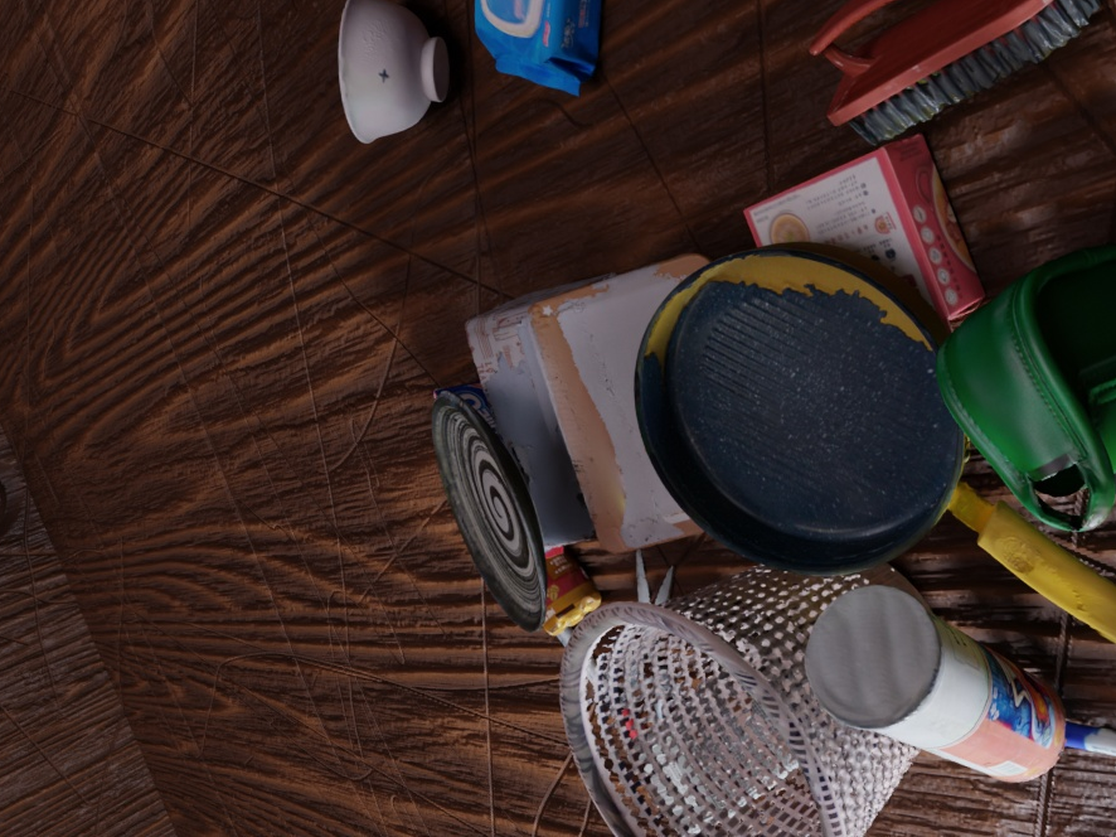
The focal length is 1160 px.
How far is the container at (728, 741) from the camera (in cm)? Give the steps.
Edges: (721, 666), (721, 836)
Real span parallel to the image plane ≈ 12.9 cm
Span in pixels = 836 - 666 = 170 px
Distance = focal length * real span / span in pixels = 1160 * 12.9 / 170 = 88.0 cm
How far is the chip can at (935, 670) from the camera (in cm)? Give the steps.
Edges: (818, 618), (1047, 771)
Real span parallel to the image plane ≈ 15.3 cm
Span in pixels = sqrt((1047 - 818)^2 + (771 - 618)^2) = 275 px
Distance = focal length * real span / span in pixels = 1160 * 15.3 / 275 = 64.5 cm
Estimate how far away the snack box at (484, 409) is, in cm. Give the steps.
Edges: (467, 383), (578, 541)
Real span parallel to the image plane ≈ 16.1 cm
Span in pixels = sqrt((578 - 467)^2 + (541 - 383)^2) = 193 px
Distance = focal length * real span / span in pixels = 1160 * 16.1 / 193 = 96.8 cm
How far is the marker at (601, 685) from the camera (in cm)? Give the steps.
Edges: (625, 620), (626, 744)
Real span parallel to the image plane ≈ 11.4 cm
Span in pixels = sqrt((626 - 625)^2 + (744 - 620)^2) = 124 px
Distance = focal length * real span / span in pixels = 1160 * 11.4 / 124 = 106.6 cm
